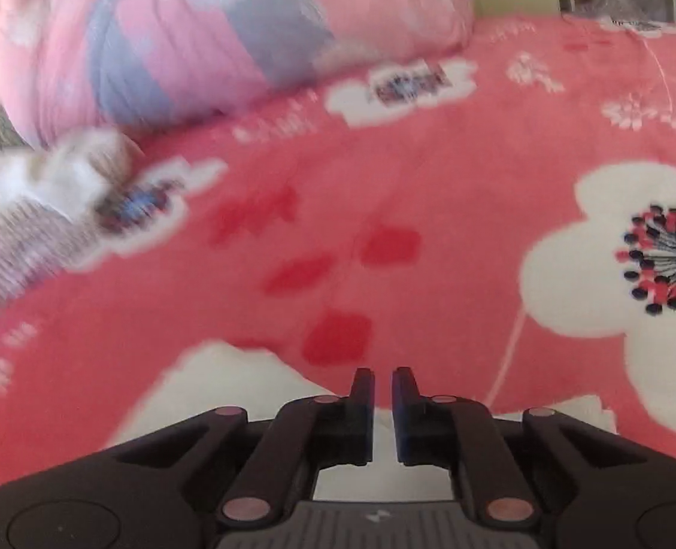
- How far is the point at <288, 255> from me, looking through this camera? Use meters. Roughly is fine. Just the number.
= 0.36
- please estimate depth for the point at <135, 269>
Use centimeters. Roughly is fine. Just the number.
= 45
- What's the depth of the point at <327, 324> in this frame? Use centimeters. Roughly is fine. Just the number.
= 28
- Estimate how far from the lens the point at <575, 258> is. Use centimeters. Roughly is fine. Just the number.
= 25
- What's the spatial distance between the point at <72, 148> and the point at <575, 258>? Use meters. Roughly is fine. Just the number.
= 0.75
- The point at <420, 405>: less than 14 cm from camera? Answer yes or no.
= yes
